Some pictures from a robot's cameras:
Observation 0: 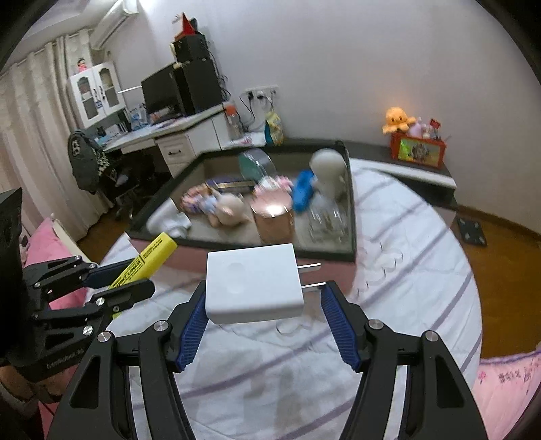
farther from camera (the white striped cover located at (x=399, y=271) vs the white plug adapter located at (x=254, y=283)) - the white striped cover
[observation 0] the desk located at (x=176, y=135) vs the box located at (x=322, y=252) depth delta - 35.0 in
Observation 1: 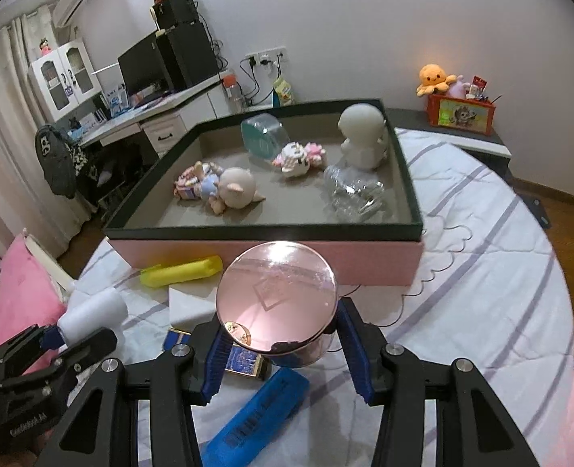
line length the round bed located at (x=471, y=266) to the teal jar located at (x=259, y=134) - 10.4 in
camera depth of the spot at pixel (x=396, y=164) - 7.8 in
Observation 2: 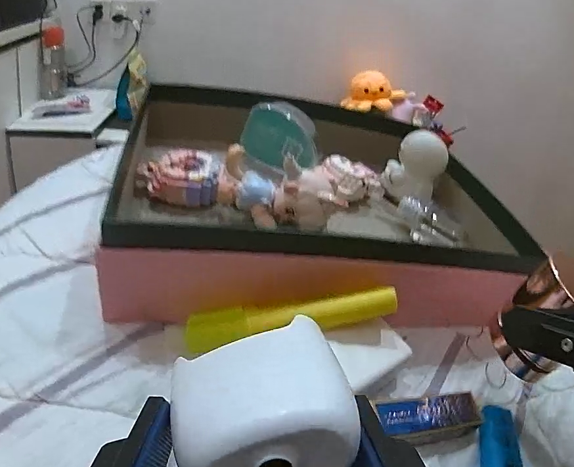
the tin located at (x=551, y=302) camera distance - 5.9 in
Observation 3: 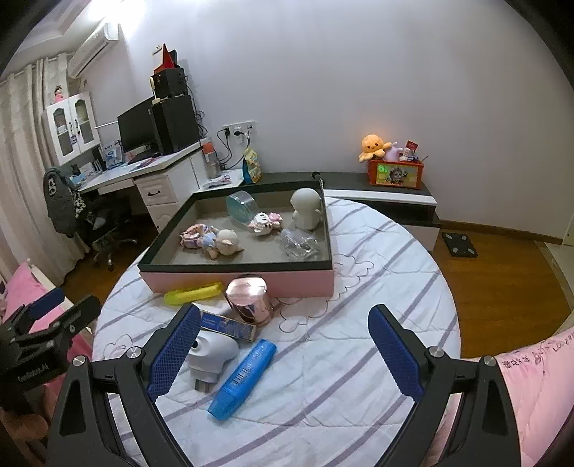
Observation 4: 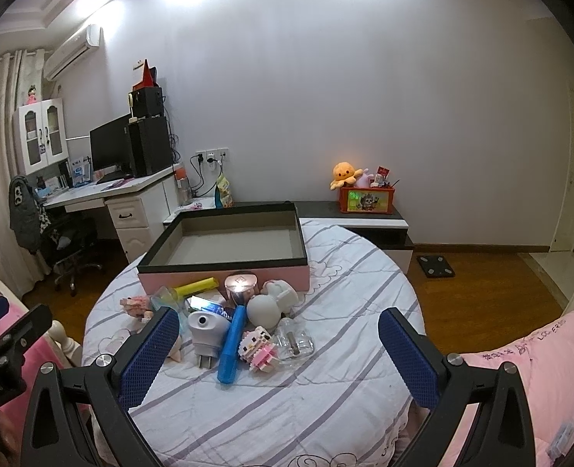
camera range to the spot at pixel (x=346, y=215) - 53.5 in
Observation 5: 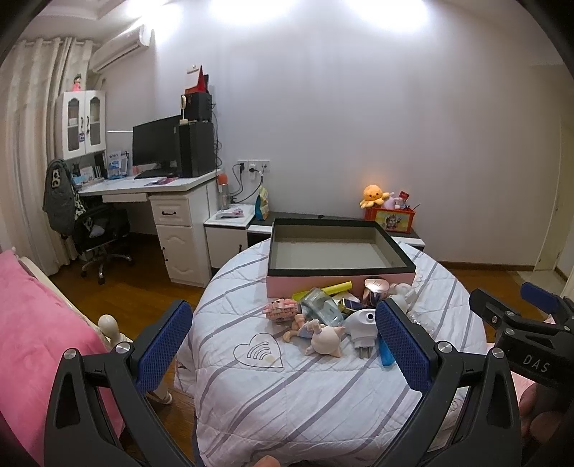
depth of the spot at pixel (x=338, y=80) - 48.0 in
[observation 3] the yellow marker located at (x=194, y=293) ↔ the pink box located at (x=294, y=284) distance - 5.1 in
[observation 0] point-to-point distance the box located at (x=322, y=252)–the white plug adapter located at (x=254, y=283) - 3.1 in
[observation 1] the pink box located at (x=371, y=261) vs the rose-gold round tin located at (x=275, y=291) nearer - the rose-gold round tin
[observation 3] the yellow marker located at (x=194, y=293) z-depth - 10.4 in
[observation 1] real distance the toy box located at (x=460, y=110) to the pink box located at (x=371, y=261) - 44.2 in
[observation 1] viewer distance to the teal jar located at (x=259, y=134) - 11.3 in
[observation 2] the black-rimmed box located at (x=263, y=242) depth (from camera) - 7.1 in
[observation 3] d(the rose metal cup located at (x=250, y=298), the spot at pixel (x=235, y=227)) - 8.5 in
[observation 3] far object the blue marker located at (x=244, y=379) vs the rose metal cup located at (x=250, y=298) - the rose metal cup
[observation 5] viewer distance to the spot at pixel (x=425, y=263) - 18.4 in
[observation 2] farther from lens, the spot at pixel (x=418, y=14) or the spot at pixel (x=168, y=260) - the spot at pixel (x=418, y=14)
